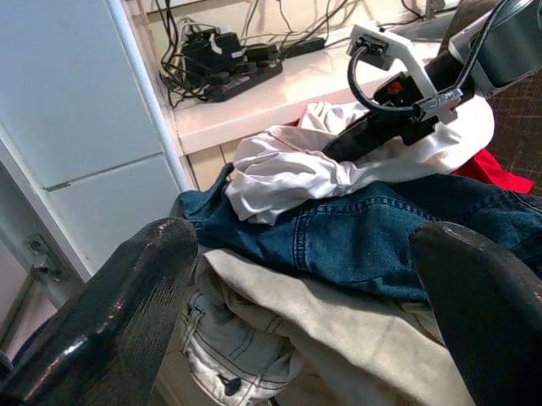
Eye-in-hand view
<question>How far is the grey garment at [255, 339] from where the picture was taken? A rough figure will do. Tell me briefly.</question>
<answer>The estimated depth of the grey garment at [255, 339] from the camera is 31 cm.</answer>
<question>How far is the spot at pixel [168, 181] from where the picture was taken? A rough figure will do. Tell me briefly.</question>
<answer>The estimated depth of the spot at pixel [168, 181] from the camera is 37 cm.</answer>
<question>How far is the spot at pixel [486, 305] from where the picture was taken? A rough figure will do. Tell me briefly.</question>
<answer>The estimated depth of the spot at pixel [486, 305] from the camera is 7 cm.</answer>
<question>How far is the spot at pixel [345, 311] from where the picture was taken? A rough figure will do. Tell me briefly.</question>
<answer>The estimated depth of the spot at pixel [345, 311] from the camera is 25 cm.</answer>
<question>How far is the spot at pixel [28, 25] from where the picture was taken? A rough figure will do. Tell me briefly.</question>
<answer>The estimated depth of the spot at pixel [28, 25] from the camera is 27 cm.</answer>
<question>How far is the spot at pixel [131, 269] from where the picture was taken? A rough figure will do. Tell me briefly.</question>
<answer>The estimated depth of the spot at pixel [131, 269] from the camera is 7 cm.</answer>
